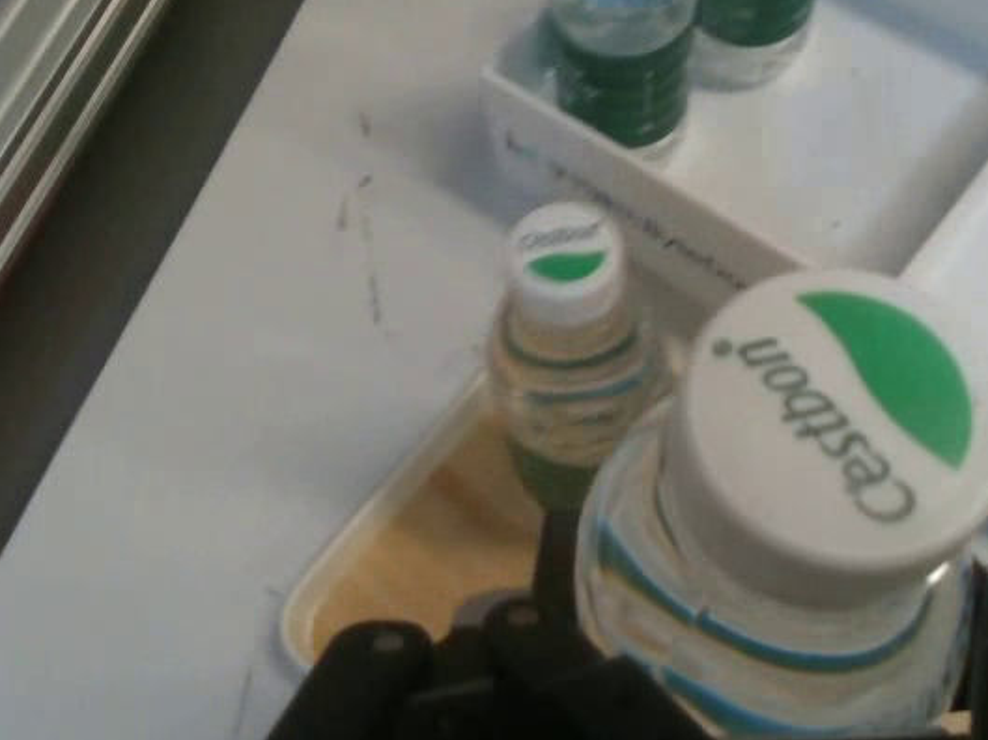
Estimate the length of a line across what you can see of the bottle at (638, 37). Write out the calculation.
Physical span ≈ 5.6 cm
Edges: (555, 37), (691, 37)
Span in pixels = 691 − 555 = 136 px
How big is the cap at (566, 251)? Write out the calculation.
Physical span ≈ 3.5 cm
Edges: (566, 202), (566, 326)
Span in pixels = 326 − 202 = 124 px
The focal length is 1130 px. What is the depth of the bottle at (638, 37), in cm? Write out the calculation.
Depth = focal length × physical span / span in pixels = 1130 × 5.6 / 136 = 46.5 cm
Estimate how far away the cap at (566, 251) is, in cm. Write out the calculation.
Depth = focal length × physical span / span in pixels = 1130 × 3.5 / 124 = 31.9 cm
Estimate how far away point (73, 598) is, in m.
0.48
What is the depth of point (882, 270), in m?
0.51
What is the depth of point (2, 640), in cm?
47.4
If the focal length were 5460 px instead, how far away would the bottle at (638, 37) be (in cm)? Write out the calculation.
Depth = focal length × physical span / span in pixels = 5460 × 5.6 / 136 = 224.8 cm
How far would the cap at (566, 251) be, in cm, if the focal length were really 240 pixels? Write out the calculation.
Depth = focal length × physical span / span in pixels = 240 × 3.5 / 124 = 6.8 cm
